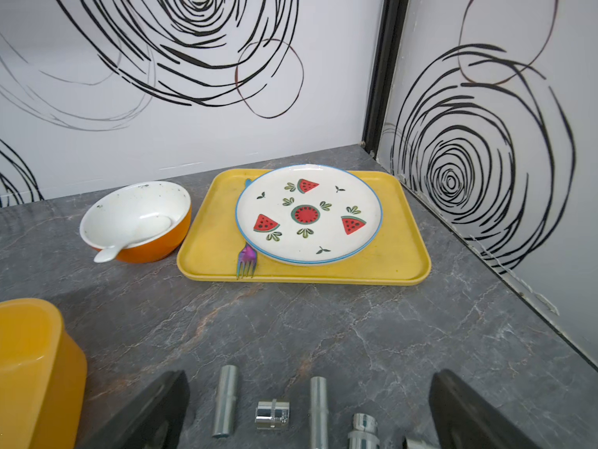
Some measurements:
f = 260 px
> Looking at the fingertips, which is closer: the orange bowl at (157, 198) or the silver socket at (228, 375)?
silver socket
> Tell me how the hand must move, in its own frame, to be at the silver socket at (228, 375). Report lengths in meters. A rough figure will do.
left by 0.07, then down by 0.11, then forward by 0.09
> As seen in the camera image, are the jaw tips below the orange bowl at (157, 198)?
yes
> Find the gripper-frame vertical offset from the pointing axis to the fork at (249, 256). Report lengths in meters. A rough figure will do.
down by 0.08
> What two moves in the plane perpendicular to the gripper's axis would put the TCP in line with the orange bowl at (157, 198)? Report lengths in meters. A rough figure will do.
left by 0.21, then down by 0.03
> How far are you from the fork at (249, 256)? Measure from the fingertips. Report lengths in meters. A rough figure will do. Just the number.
0.25
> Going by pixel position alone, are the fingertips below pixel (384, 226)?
yes
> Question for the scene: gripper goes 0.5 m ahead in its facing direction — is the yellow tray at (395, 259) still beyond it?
no
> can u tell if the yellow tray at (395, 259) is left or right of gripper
right
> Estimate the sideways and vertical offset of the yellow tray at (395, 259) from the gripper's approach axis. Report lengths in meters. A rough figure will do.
right by 0.11, then down by 0.09
